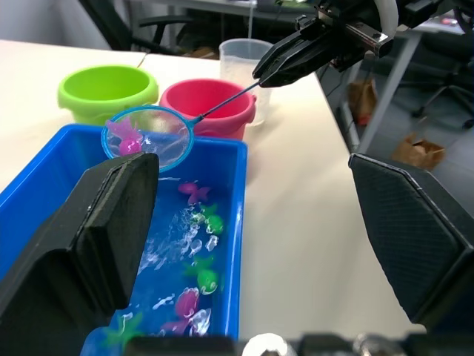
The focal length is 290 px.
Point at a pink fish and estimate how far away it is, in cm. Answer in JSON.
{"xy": [196, 194], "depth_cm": 30.3}
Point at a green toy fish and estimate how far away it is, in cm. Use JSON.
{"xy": [208, 277], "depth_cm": 22.9}
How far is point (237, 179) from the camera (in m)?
0.24
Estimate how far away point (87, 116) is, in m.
0.31
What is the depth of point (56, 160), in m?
0.27
